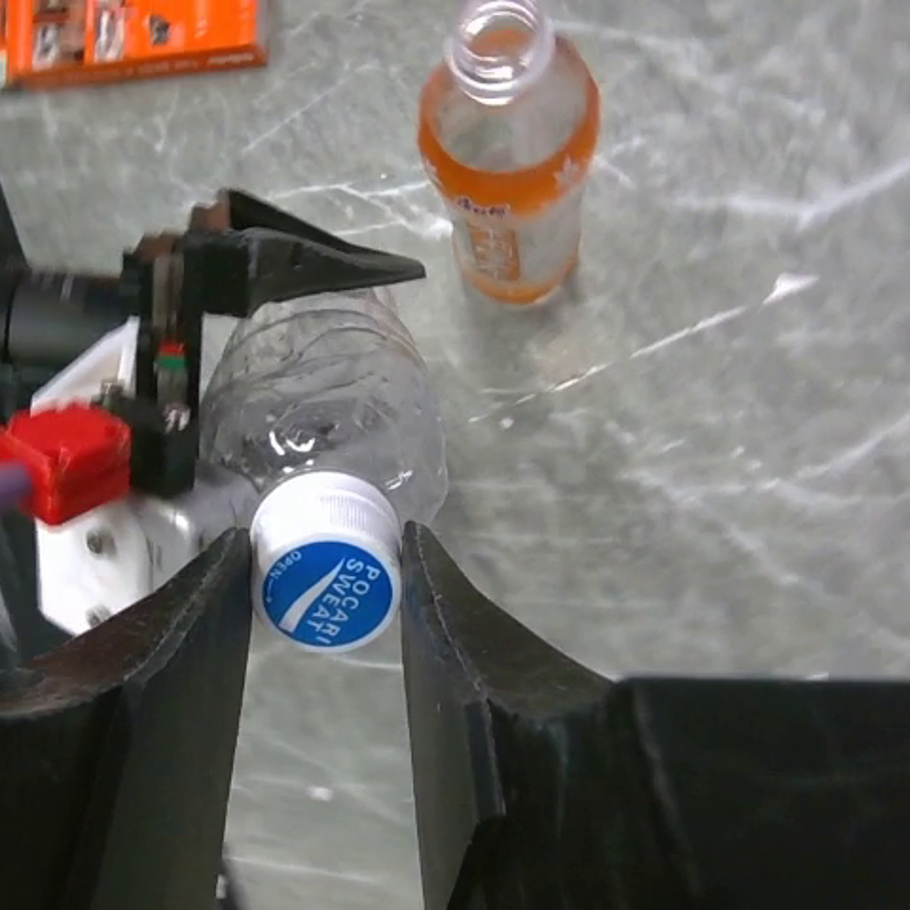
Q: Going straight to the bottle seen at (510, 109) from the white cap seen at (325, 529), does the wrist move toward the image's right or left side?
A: Right
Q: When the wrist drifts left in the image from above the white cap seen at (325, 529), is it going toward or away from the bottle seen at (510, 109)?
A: Away from
